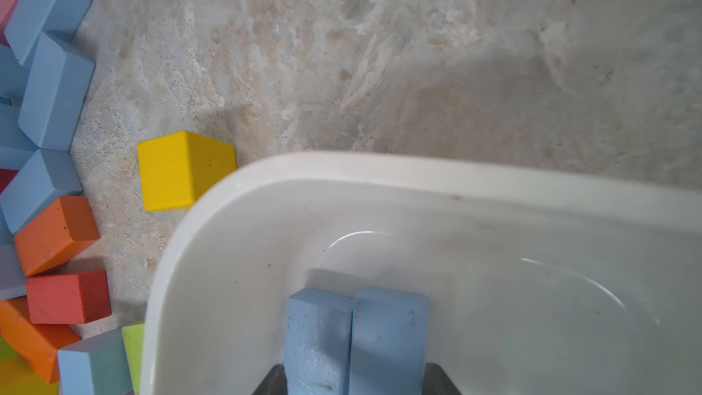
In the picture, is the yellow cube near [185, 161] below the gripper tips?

No.

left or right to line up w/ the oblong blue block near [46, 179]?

Looks like left.

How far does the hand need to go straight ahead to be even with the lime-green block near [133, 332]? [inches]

Around 1.9 in to go.

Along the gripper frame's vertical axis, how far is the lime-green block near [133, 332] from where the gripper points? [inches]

The gripper's vertical error to the lime-green block near [133, 332], expressed in its own frame, is 1.3 in down.

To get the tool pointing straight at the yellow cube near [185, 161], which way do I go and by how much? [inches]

2.9 in to the left and 2.3 in up, roughly.

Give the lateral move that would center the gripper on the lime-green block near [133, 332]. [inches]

About 5.1 in to the left.

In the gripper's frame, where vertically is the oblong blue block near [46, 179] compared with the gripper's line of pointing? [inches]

Nudge it 1.4 in up.

